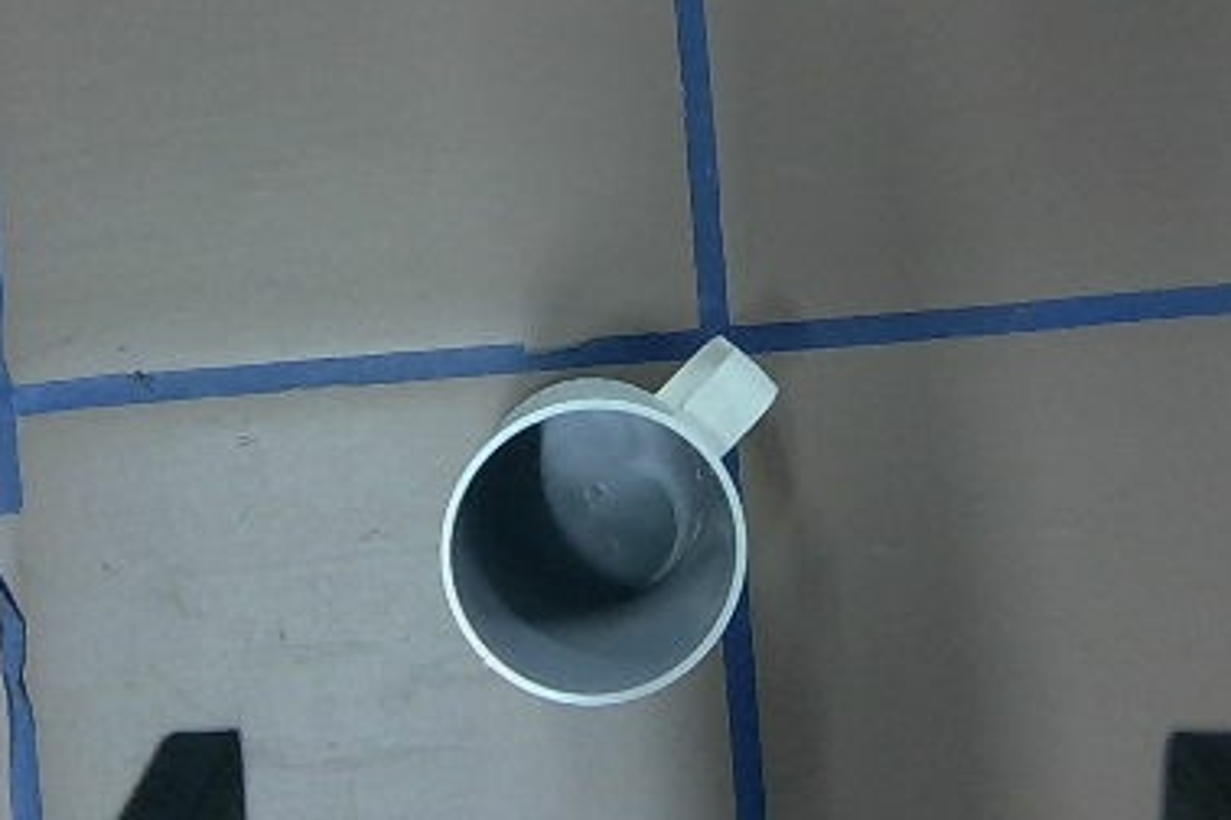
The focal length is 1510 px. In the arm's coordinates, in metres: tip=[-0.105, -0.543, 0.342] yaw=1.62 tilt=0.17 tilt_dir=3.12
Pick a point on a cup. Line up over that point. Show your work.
Cup: pixel (591, 522)
Going straight down, the gripper lands at: (613, 456)
Offset right in the picture ≈ -0.008 m
Offset up in the picture ≈ -0.022 m
Picture right, in the arm's axes = (cos(yaw), sin(yaw)) = (cos(1.62), sin(1.62)) = (-0.049, 0.999)
Picture up, in the arm's axes = (-sin(yaw), cos(yaw)) = (-0.999, -0.049)
Move = offset right × picture right + offset up × picture up = -0.008 × (-0.049, 0.999) + (-0.022) × (-0.999, -0.049) = (0.022, -0.007) m
Goal = tip + move = (-0.105, -0.543) + (0.022, -0.007) = (-0.083, -0.550) m
Distance to move = √(0.022² + (-0.007)²) = 0.023 m
Lined up to begin with (within 0.02 m)? 0.023 ≥ 0.02, so no
